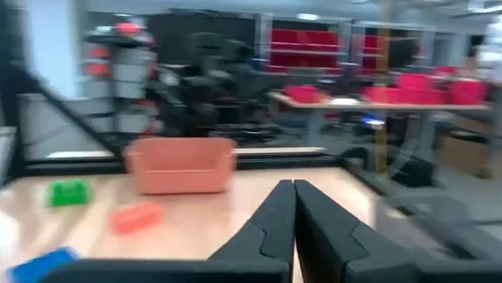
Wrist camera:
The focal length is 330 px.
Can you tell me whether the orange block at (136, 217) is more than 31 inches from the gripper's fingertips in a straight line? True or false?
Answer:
False
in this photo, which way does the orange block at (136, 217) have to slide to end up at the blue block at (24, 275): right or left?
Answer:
Left
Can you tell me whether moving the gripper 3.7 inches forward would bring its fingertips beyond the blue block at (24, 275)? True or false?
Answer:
False
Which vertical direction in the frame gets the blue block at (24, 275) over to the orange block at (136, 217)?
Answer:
Up
